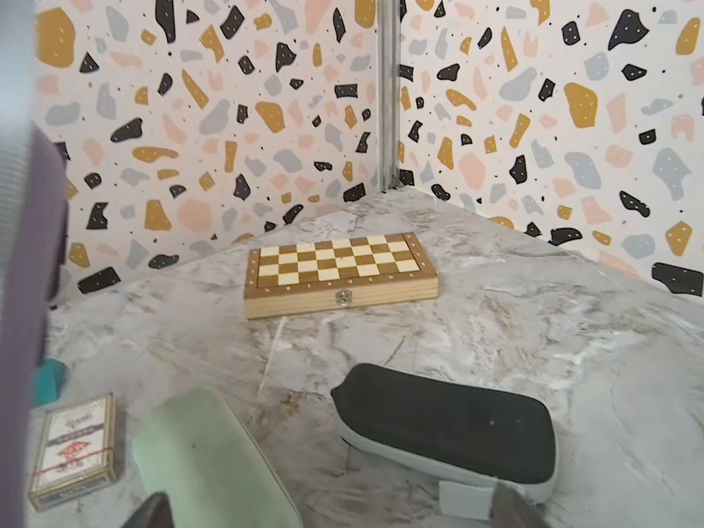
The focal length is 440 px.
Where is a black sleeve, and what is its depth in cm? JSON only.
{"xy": [444, 431], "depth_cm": 33.6}
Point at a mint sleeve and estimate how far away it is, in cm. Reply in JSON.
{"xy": [225, 506], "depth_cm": 29.7}
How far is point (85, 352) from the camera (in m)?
0.511
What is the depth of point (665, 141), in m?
0.525
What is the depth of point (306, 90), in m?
0.781
